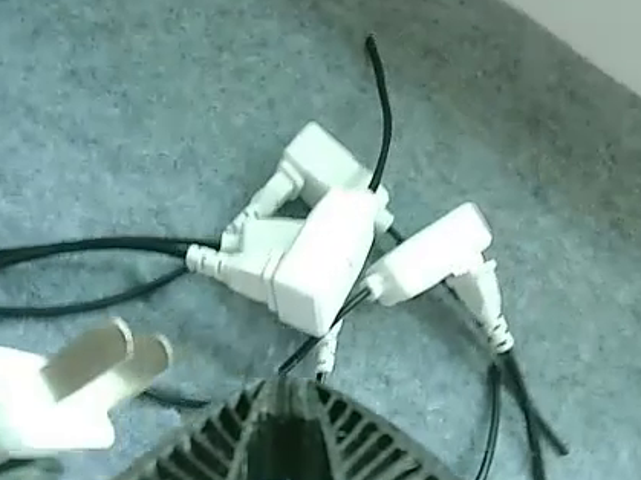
[request] Estimate the camera's range to the grey carpet seen at (22, 74). Answer in cm. Roughly is fine. Format: JSON
[reply] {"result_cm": 30}
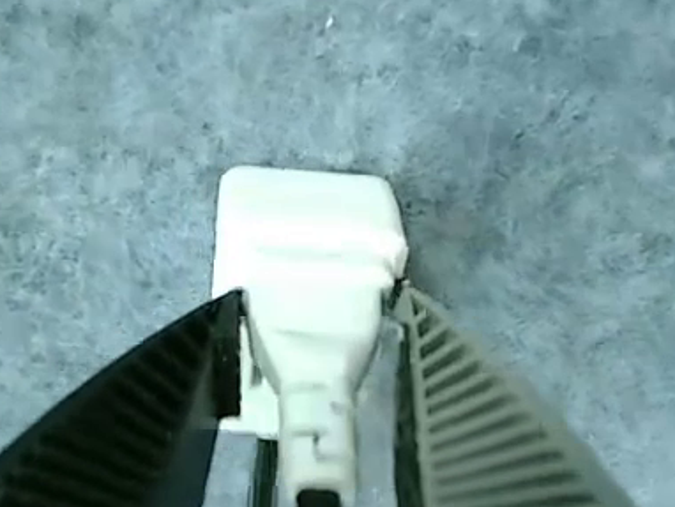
[request] Estimate the camera's range to the white two-prong plug seen at (317, 354). Answer in cm. Roughly is fine. Format: JSON
[reply] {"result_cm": 12}
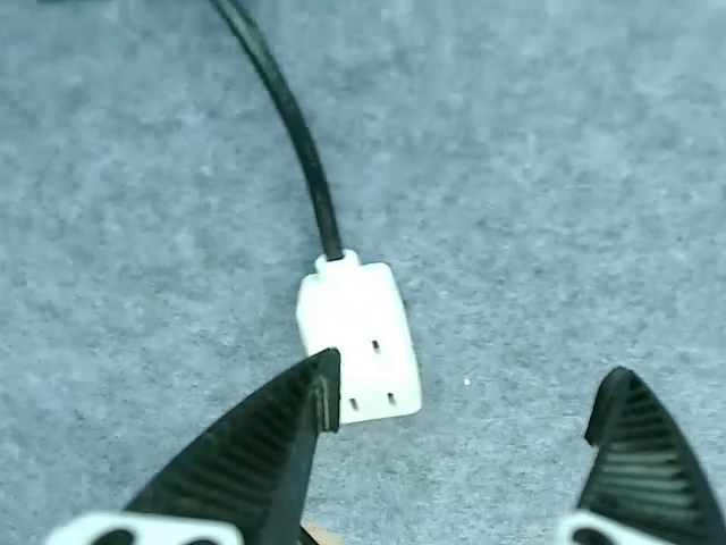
[request] Estimate the camera's range to the white rectangular outlet socket seen at (357, 329). Answer in cm. Roughly is fine. Format: JSON
[reply] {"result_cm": 17}
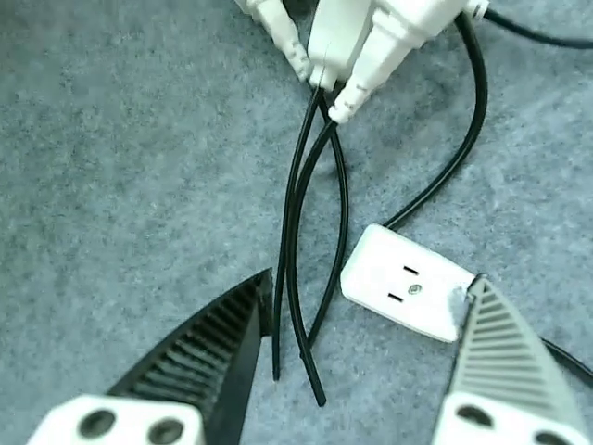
[request] Estimate the camera's range to the surface at (484, 186). Answer in cm. Roughly is fine. Format: JSON
[reply] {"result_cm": 17}
